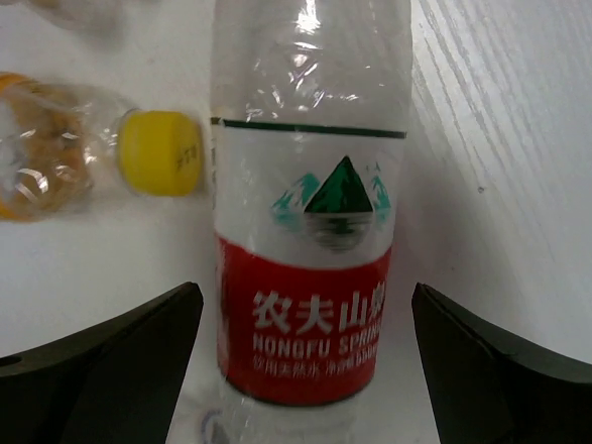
- lateral correction for the bottle at pixel (310, 91) (centimeters; use signs: + is left): -0.3
- gripper advance to level with the bottle at pixel (310, 91) (centimeters): 2.0
